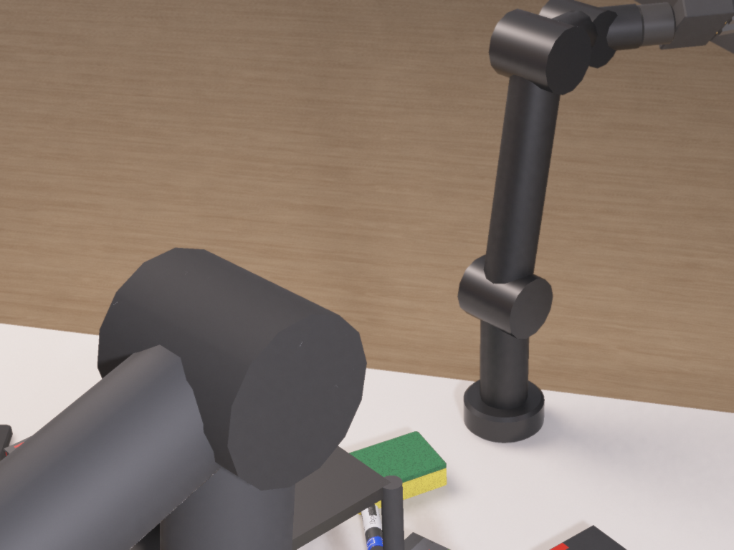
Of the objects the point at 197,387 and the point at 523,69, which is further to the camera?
the point at 523,69

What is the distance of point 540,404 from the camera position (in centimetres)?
157.9

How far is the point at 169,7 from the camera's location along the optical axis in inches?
208.67

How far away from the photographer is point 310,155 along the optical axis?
13.629 ft

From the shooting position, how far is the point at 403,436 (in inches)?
60.77

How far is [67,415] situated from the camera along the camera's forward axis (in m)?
0.70

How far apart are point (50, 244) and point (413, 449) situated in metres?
2.41

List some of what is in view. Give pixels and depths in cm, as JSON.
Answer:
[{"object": "battery", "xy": [373, 528], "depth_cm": 143.3}]

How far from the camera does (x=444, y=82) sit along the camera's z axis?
4.58 m

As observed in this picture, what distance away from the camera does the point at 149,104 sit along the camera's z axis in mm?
4526

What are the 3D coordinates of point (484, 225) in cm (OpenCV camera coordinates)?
(30.8, -12.9, 374.6)

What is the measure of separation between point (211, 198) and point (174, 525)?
3.21 meters

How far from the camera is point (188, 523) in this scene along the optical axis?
76.0 centimetres

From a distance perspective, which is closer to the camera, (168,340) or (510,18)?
(168,340)

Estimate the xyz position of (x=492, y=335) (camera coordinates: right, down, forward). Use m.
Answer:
(0.134, 0.065, 1.527)

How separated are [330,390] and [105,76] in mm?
4149

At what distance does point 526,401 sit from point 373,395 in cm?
18.8
